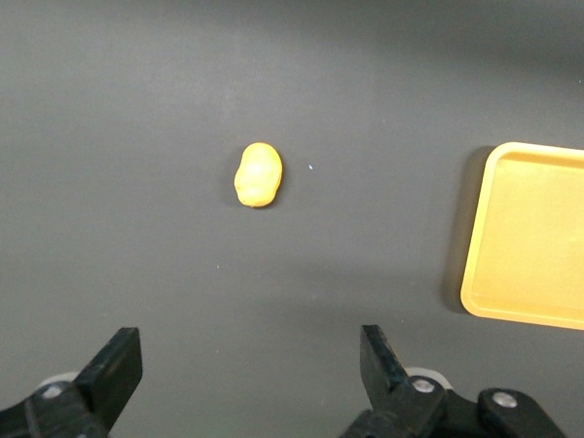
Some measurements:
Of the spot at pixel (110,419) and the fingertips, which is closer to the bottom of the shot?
the spot at pixel (110,419)
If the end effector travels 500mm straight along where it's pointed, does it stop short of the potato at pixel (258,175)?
no
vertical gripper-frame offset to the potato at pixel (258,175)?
up: 76mm
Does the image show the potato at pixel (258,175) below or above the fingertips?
above
